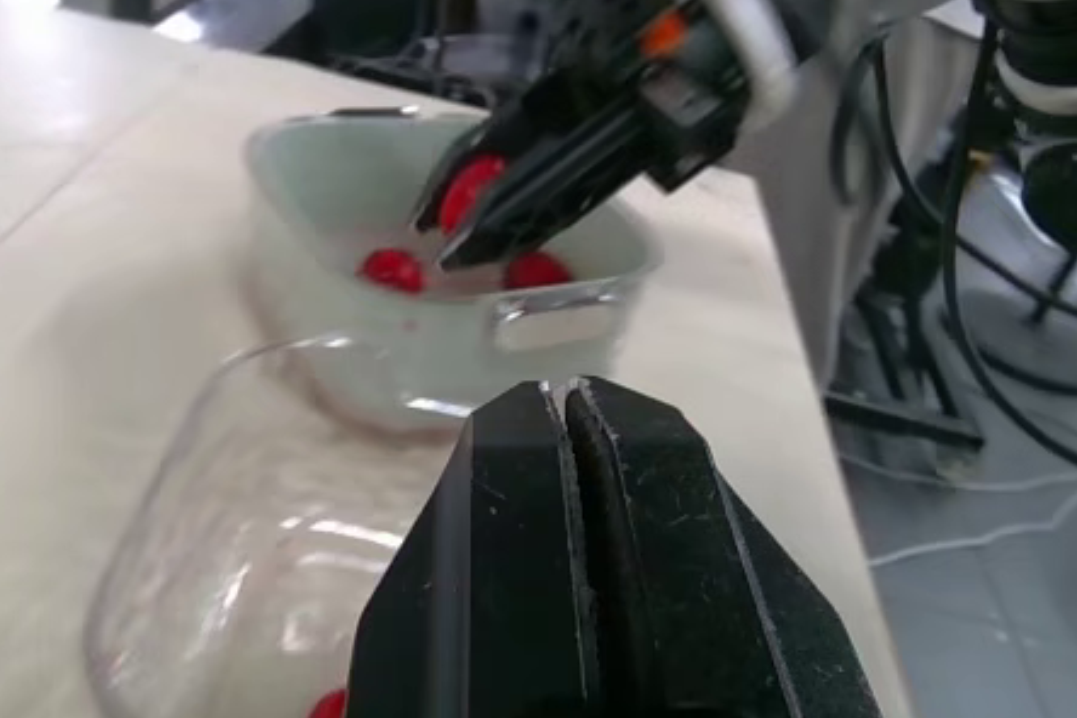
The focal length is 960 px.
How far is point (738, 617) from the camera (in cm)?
6.1
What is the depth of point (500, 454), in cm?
7.5
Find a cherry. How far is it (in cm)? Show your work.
Pixel: (399, 265)
Edges: (364, 258), (424, 278)
Size in pixels = √((424 - 364)² + (278 - 258)²) = 63 px
Real size ≈ 2.7 cm
Depth = focal length × real size / size in pixels = 960 × 2.7 / 63 = 41.1 cm
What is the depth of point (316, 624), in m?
0.295
